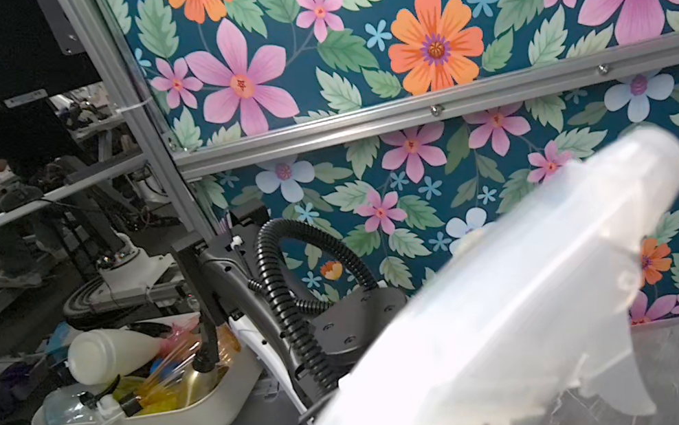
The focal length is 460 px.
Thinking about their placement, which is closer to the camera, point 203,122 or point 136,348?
point 203,122

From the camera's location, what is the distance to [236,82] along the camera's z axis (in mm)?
668

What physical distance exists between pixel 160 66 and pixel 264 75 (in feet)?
0.44

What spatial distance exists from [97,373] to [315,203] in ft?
1.46

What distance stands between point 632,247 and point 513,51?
56.8 cm

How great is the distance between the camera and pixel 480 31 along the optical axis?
575 millimetres

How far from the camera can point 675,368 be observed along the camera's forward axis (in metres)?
0.56

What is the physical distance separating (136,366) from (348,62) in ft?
2.03

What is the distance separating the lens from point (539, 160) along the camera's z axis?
0.62 meters

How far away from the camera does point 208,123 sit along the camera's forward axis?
0.70 m

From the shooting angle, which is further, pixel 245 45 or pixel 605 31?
pixel 245 45

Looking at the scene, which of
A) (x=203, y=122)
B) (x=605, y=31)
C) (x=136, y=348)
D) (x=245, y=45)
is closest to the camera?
(x=605, y=31)

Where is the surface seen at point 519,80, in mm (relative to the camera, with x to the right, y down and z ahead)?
(226, -151, 560)

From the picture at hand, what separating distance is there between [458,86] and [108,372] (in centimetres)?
69.4

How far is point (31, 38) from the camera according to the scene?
0.77m

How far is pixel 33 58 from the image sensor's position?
2.545 ft

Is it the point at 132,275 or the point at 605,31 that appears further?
the point at 132,275

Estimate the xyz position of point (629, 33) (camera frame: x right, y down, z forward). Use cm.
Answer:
(35.5, -20.4, 53.4)

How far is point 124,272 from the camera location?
133.3 cm

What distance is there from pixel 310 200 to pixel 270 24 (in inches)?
8.86

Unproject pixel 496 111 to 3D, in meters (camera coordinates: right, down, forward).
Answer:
(0.215, -0.126, 0.612)

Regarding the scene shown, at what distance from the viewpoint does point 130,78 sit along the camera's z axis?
2.235ft

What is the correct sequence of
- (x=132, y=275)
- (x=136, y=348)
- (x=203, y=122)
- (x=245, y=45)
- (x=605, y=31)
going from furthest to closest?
(x=132, y=275) > (x=136, y=348) > (x=203, y=122) > (x=245, y=45) > (x=605, y=31)
